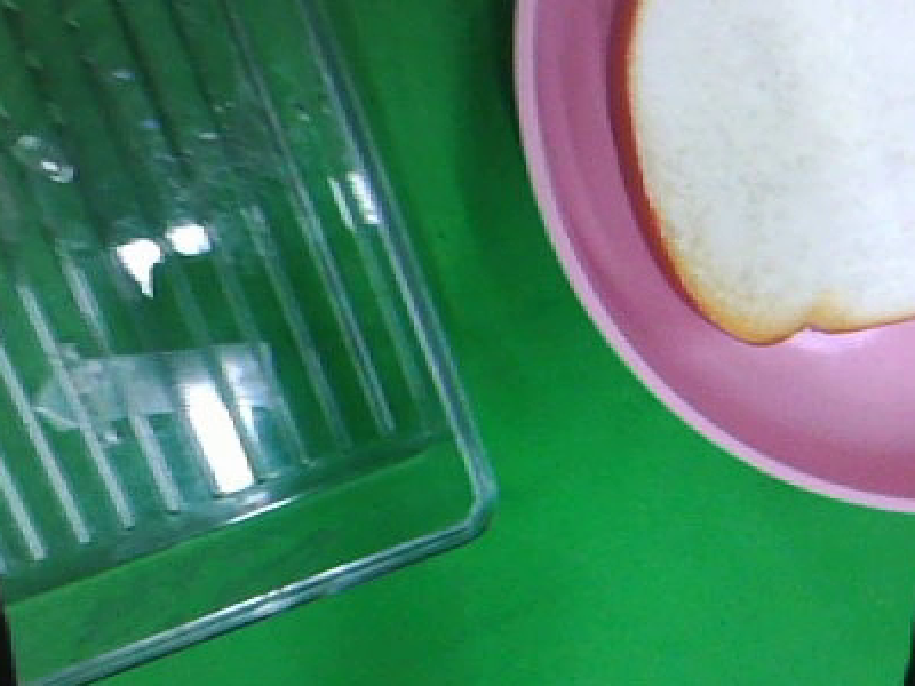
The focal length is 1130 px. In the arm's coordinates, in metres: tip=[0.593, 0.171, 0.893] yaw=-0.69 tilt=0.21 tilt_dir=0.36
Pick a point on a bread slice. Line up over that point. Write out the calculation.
Bread slice: at (909, 72)
Spot straight below the gripper: (379, 361)
Gap right in the image ~ 0.117 m
Gap up in the image ~ 0.072 m
Image right, in the arm's axes = (cos(yaw), sin(yaw)) = (cos(-0.69), sin(-0.69)) = (0.771, -0.637)
Image up, in the arm's axes = (-sin(yaw), cos(yaw)) = (0.637, 0.771)
Move = gap right * image right + gap up * image up = 0.117 * (0.771, -0.637) + 0.072 * (0.637, 0.771) = (0.136, -0.019) m
Goal = tip + move = (0.593, 0.171) + (0.136, -0.019) = (0.729, 0.152) m
Distance to move = sqrt(0.136**2 + (-0.019)**2) = 0.137 m
Lined up already (within 0.02 m)? 0.137 >= 0.02, so no
